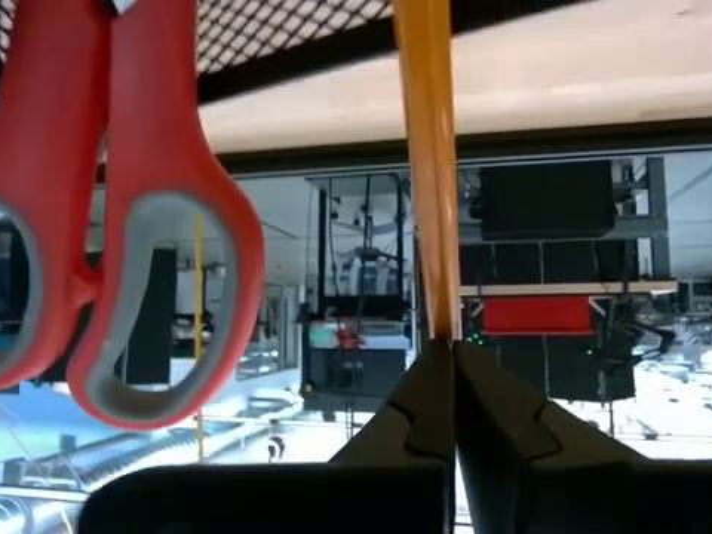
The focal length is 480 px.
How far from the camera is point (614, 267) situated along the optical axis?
8.602ft

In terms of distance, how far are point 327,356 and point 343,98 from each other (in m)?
2.46

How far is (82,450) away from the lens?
189.45 inches

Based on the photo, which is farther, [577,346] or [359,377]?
[577,346]

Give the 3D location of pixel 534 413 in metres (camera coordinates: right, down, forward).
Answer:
(0.026, 0.021, 0.068)

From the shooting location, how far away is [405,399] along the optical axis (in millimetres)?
75

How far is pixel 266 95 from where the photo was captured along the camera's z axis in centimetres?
30.3

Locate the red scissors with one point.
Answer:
(88, 223)

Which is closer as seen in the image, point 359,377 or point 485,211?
point 485,211

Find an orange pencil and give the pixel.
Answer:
(426, 163)

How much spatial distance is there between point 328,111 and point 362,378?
96.11 inches

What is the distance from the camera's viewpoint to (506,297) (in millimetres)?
2475

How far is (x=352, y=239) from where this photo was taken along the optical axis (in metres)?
3.42

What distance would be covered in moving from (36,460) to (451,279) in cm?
561.8

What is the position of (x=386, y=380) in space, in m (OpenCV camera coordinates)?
(0.172, 0.625, 2.643)

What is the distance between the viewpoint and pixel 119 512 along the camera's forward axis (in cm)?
3.8

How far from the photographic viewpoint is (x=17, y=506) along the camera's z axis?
4.32m

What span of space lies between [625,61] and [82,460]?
5.66 metres

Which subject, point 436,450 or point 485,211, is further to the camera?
point 485,211
